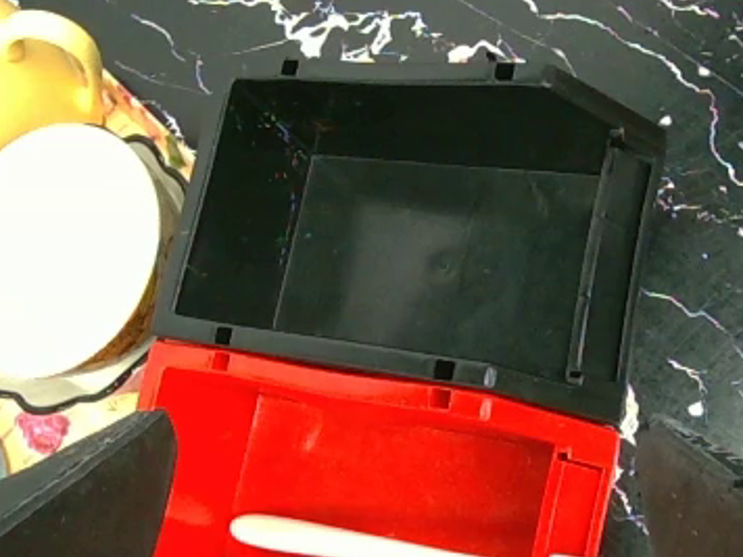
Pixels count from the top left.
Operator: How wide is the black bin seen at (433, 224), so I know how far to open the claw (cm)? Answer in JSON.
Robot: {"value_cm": 12}
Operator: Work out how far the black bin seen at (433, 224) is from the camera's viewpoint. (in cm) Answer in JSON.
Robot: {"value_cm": 38}
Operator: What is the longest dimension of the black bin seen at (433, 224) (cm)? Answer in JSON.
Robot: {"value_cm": 18}
